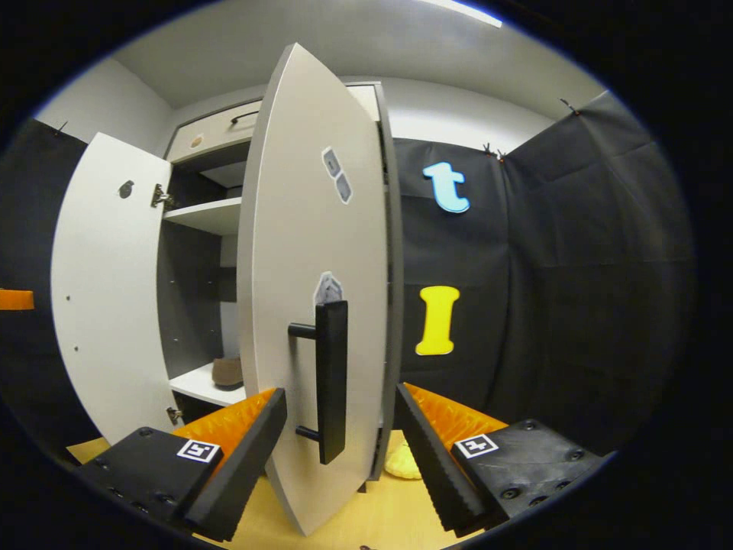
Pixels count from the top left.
Taking the point at (175, 373) as the closer one, how much farther is the point at (227, 172)?
A. 128 mm
B. 79 mm
A
I want to know how far the point at (511, 157) is from the camera.
A. 468 mm
B. 874 mm
B
Distance of the point at (513, 351) from the lens?
A. 1268 mm
B. 852 mm
B
Which object, the point at (165, 196) or the point at (250, 166), has more distance to the camera?
A. the point at (250, 166)
B. the point at (165, 196)
B
How far are the point at (165, 196) and the point at (513, 351) from each other?
A. 4745 mm
B. 1310 mm
C. 2493 mm
B
What distance separates the point at (175, 373) from the point at (250, 166)?
A. 595 mm
B. 316 mm
C. 89 mm
D. 168 mm
A
